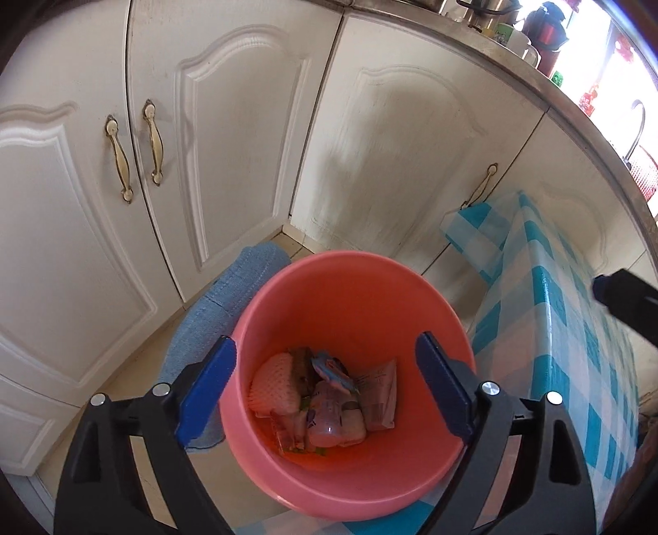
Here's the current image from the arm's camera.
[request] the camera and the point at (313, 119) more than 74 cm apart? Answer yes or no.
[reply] no
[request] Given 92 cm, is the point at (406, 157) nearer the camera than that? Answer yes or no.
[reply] yes
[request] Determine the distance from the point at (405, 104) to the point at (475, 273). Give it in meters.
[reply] about 0.405 m
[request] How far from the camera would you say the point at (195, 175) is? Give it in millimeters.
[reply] about 353 mm
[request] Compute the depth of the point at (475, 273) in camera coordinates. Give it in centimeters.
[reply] about 52.4 cm
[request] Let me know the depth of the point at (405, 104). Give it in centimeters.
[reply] about 39.3 cm
